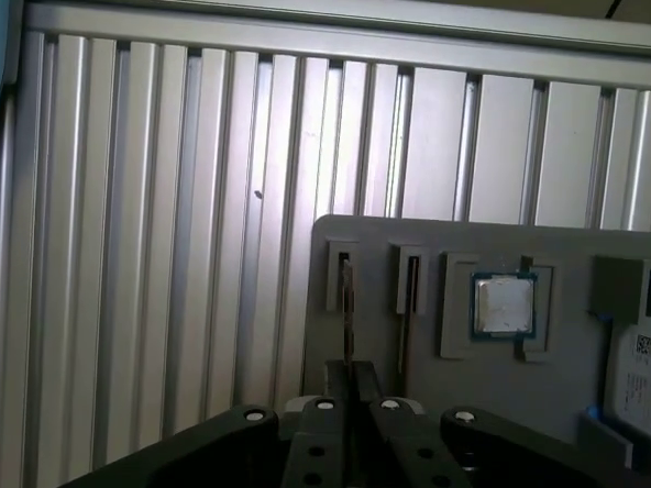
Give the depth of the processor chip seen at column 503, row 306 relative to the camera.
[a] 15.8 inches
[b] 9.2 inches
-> [b] 9.2 inches
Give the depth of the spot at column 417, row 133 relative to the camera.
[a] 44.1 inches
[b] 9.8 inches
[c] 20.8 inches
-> [b] 9.8 inches
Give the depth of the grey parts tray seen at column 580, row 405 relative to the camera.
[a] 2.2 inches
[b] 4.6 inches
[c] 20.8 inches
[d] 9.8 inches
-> [d] 9.8 inches
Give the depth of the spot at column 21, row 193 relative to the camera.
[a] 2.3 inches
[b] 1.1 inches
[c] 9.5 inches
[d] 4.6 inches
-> [c] 9.5 inches
